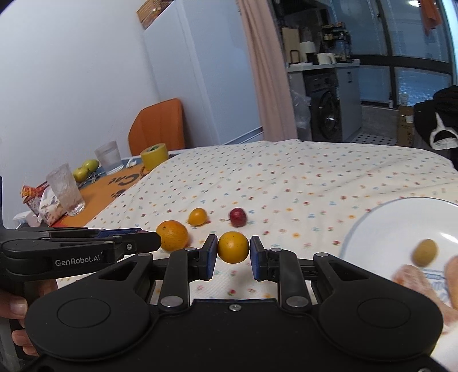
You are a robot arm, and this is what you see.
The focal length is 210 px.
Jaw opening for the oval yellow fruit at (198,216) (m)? approximately 0.029 m
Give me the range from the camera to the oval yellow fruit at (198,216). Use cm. approximately 29.6 cm
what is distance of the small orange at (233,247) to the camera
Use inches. approximately 5.1 in
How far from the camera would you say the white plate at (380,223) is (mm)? approximately 179 mm
